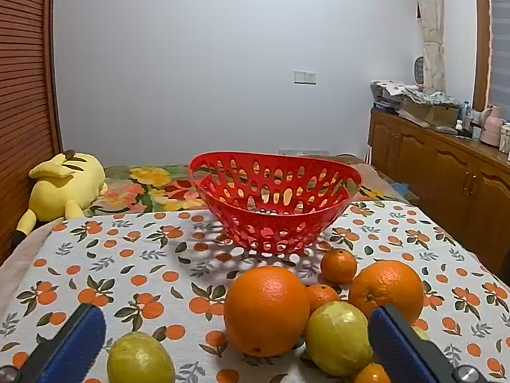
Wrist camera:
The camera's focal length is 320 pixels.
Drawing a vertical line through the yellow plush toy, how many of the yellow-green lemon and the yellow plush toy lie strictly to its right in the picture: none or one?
One.
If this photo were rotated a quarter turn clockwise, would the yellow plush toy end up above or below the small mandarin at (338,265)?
Above.
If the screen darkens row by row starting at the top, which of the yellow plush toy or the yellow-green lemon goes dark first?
The yellow plush toy.
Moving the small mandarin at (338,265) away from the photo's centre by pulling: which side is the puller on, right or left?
Right.
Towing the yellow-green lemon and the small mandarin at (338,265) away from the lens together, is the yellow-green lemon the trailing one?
Yes.
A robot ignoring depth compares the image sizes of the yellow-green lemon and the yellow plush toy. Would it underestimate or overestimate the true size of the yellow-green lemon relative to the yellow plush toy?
Overestimate.
